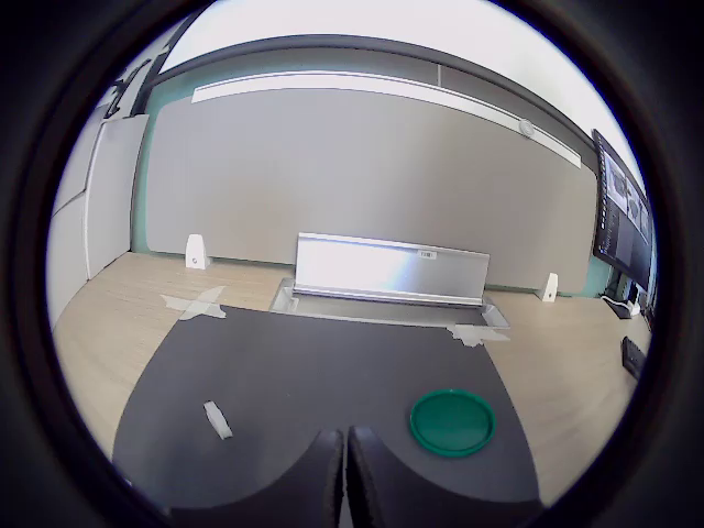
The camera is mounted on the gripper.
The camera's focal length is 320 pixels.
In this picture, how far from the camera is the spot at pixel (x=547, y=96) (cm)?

About 37.1 centimetres

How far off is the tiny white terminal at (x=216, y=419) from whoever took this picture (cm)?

About 19.1 centimetres

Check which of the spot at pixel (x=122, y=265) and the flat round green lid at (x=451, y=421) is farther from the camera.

The spot at pixel (x=122, y=265)

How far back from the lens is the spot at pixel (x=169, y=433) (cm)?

About 16.7 centimetres

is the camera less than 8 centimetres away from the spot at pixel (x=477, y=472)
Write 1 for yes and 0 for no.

0

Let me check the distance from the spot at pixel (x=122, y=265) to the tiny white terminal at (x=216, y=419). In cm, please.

About 47.1 centimetres

